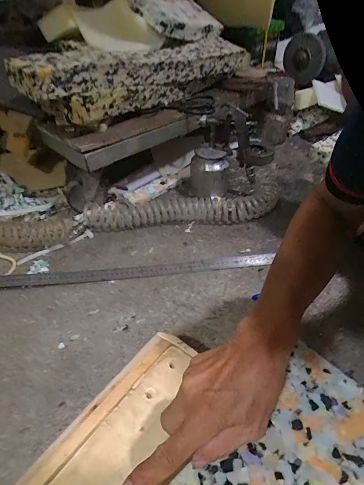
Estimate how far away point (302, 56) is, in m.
1.177
